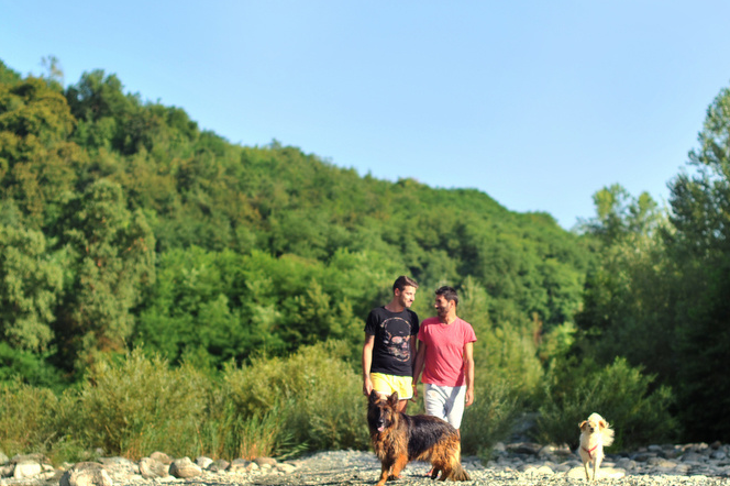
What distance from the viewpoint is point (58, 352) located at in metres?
40.2

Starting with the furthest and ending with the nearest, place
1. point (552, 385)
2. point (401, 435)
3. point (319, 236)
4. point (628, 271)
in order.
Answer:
1. point (319, 236)
2. point (628, 271)
3. point (552, 385)
4. point (401, 435)

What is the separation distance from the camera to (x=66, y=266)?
135ft

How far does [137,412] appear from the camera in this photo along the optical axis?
1532 centimetres

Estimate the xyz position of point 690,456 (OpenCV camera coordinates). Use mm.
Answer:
(6307, 4137, 17428)

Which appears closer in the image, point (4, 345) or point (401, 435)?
point (401, 435)

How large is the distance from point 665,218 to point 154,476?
1562 inches

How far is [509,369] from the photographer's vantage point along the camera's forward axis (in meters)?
26.4

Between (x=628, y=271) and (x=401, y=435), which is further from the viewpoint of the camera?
(x=628, y=271)

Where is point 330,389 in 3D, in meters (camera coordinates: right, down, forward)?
(-0.66, 2.81, 17.45)

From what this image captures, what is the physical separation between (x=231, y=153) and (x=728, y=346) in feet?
148

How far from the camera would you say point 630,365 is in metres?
28.8

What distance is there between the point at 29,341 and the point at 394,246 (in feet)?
80.2

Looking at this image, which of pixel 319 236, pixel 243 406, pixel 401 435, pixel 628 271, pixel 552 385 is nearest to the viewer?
pixel 401 435

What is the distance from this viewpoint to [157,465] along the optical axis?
1336 cm

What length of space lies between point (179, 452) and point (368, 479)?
516cm

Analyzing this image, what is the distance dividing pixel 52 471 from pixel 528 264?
49102mm

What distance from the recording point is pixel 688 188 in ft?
115

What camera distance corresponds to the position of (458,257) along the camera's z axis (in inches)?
2338

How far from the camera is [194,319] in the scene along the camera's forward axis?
4197cm

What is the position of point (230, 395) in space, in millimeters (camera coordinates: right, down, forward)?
(-2687, 3055, 18335)

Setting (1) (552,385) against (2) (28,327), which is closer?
(1) (552,385)

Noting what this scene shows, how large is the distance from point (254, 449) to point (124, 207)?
3042 centimetres
